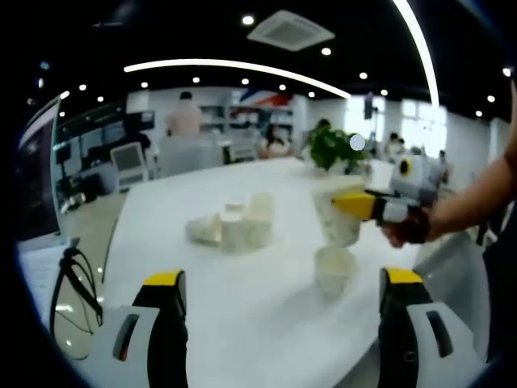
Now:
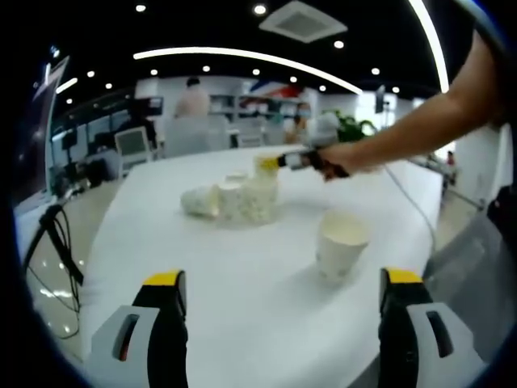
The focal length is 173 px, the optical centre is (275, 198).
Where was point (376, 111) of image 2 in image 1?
[365, 117]
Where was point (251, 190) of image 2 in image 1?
[251, 220]
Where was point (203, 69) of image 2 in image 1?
[193, 80]
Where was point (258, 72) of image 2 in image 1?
[247, 81]
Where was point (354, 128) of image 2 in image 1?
[343, 142]
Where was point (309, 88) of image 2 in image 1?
[298, 95]
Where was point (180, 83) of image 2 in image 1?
[171, 95]
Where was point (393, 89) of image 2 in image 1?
[382, 92]
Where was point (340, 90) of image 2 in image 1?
[329, 95]
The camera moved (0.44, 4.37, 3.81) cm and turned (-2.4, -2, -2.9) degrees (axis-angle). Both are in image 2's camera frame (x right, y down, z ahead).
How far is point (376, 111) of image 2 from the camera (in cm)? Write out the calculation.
In image 1: (365, 117)
Lens distortion: too large to triangulate
Estimated depth ≈ 181.1 cm
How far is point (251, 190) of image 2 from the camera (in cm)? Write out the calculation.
In image 1: (251, 220)
Lens distortion: small
Corrected for the turn = (251, 220) rotated by (2.4, 2, 2.9) degrees = (256, 212)
Parallax in y = 212 − 190 = 22 px
Pixels from centre = 212 − 198 = 14 px
Depth = (focal length × move down − pixels from centre × move ahead) / parallax = (173 × 4.37 − 14 × 3.81) / 22 = (756.01 − 53.34) / 22 = 702.67 / 22 = 31.9 cm
